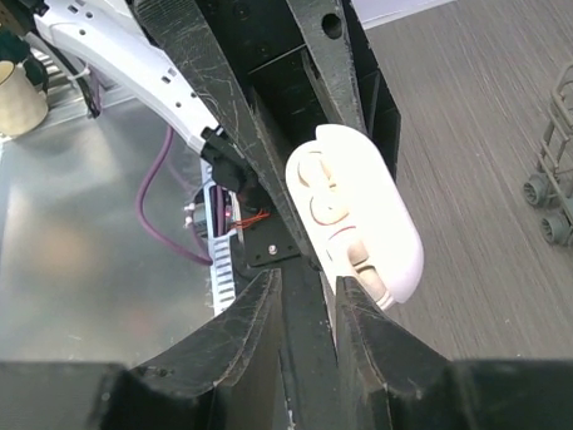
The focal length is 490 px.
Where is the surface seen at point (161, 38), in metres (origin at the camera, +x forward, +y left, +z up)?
(0.186, 0.046, 0.066)

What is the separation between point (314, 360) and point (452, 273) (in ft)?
0.56

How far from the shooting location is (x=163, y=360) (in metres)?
0.08

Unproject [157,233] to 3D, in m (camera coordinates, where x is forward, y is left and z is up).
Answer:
(0.631, 0.162, -0.024)

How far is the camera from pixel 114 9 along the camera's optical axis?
0.36 meters

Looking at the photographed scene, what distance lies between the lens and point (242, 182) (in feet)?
1.69

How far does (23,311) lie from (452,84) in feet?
2.05

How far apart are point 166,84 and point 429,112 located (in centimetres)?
32.7

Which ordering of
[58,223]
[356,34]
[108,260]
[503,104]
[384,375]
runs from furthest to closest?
1. [58,223]
2. [108,260]
3. [503,104]
4. [356,34]
5. [384,375]

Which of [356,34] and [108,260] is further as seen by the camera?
[108,260]

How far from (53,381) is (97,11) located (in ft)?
1.68

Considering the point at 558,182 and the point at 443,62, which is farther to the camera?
the point at 443,62

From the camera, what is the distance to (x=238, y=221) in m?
0.61

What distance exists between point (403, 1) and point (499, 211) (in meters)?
0.42

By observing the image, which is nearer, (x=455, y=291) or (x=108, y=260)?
(x=455, y=291)

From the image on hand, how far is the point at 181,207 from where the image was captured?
25.83 inches

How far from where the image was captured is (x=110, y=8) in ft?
1.18

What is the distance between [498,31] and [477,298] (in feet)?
1.25

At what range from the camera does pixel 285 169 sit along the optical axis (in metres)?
0.18

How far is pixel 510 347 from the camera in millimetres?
457

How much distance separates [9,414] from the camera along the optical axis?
3.3 centimetres

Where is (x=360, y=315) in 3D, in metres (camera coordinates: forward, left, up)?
(0.103, -0.016, -0.021)

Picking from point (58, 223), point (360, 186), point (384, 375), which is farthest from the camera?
point (58, 223)
